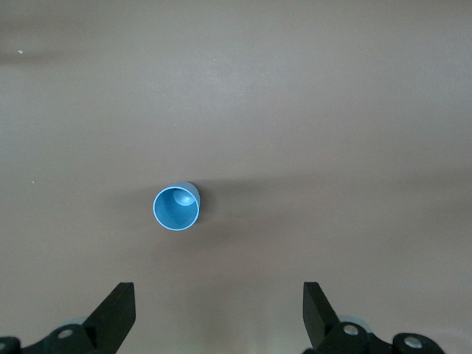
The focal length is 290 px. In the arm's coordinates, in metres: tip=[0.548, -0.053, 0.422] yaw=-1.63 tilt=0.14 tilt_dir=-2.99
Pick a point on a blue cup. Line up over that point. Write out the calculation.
Blue cup: at (178, 202)
Where the gripper would land: (226, 165)
Gap right in the picture ≈ -0.102 m
Gap up in the picture ≈ -0.072 m
Picture right, in the arm's axes = (cos(yaw), sin(yaw)) = (cos(-1.63), sin(-1.63)) = (-0.059, -0.998)
Picture up, in the arm's axes = (-sin(yaw), cos(yaw)) = (0.998, -0.059)
Move = gap right * picture right + gap up * picture up = -0.102 * (-0.059, -0.998) + (-0.072) * (0.998, -0.059) = (-0.066, 0.106) m
Target = tip + move = (0.548, -0.053) + (-0.066, 0.106) = (0.482, 0.053) m
Length of the move = sqrt((-0.066)^2 + 0.106^2) = 0.125 m
Lined up already (within 0.02 m)? 0.125 >= 0.02, so no
